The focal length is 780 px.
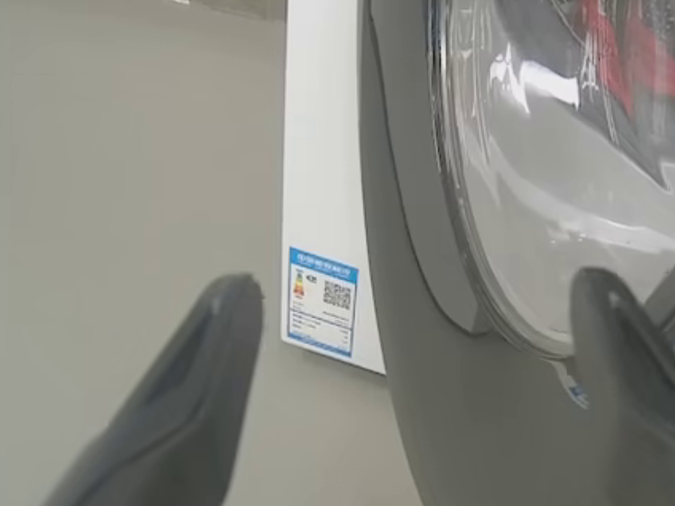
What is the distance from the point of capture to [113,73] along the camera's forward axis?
119.8 cm

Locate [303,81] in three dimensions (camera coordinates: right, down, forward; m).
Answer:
(-0.025, -0.129, 0.587)

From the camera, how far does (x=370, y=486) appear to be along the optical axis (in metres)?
0.682

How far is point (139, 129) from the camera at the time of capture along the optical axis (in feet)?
3.544

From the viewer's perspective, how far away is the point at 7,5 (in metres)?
1.367

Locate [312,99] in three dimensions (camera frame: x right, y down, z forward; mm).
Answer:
(-18, -117, 597)

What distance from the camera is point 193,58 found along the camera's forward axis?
1252mm

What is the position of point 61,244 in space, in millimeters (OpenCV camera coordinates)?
(-308, -10, 909)

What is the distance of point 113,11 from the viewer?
135.4 centimetres

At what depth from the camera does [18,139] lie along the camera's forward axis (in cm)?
105.5

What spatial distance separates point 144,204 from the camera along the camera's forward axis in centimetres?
96.6

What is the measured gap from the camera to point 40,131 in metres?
1.069

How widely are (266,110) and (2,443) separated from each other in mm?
585
